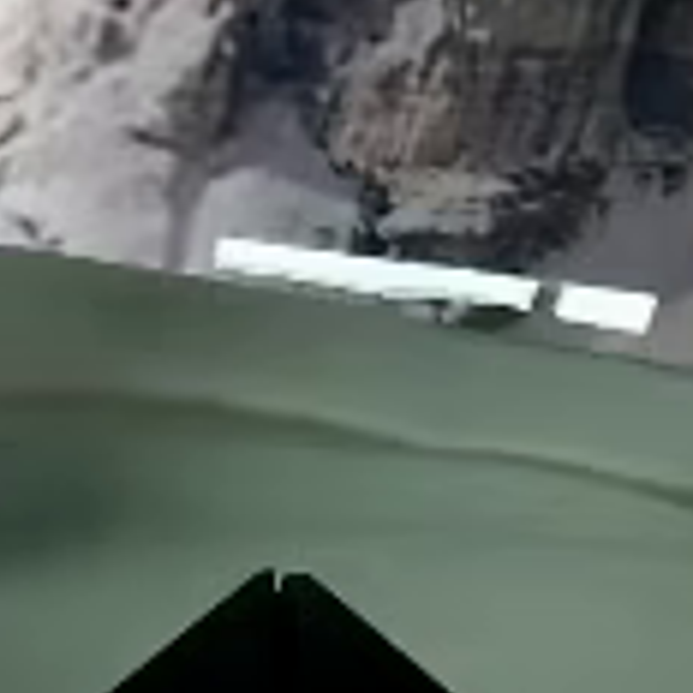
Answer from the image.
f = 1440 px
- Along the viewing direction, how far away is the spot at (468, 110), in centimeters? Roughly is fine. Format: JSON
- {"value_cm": 31}
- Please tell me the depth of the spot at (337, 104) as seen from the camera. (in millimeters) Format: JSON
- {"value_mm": 283}
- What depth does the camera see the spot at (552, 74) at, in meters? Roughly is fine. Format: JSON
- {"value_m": 0.32}
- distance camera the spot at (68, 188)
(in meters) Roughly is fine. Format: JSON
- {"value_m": 0.25}
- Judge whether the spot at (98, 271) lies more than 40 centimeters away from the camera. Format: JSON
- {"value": false}
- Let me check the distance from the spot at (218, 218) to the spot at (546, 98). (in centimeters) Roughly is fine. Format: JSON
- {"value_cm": 9}
